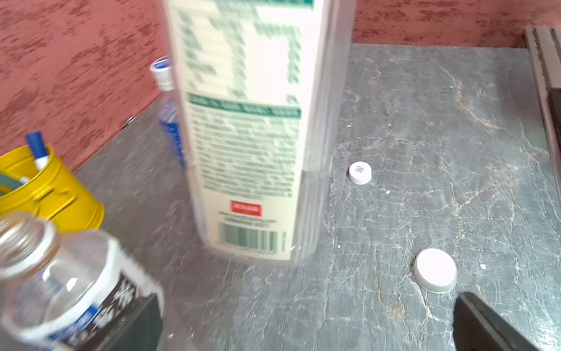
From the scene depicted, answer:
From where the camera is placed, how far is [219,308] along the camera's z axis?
349 millimetres

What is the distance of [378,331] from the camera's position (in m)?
0.298

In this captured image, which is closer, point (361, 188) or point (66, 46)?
point (361, 188)

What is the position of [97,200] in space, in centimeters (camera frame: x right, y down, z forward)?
(-28.2, 3.2, 50.5)

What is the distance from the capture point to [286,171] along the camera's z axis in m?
0.116

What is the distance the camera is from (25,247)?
0.570 ft

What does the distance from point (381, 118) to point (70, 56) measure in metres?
0.550

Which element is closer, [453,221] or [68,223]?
[453,221]

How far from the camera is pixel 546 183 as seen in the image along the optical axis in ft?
1.146

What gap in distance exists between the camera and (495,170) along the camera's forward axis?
0.375 meters

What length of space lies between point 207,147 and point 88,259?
5.14 inches

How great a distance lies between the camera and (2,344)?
0.384 metres

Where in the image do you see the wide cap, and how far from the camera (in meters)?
[434,270], 0.309 meters

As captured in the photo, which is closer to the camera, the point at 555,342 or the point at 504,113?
the point at 555,342

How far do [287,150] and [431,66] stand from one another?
1.838 feet

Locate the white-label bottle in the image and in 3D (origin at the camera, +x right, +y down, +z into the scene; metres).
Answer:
(61, 280), at (-0.119, 0.052, 0.185)

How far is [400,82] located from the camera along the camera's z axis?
21.13 inches

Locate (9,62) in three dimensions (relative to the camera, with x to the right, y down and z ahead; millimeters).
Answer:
(-408, -163, 478)

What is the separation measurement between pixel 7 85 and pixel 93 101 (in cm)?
13.0

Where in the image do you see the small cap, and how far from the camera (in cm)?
(360, 172), 41.0 cm
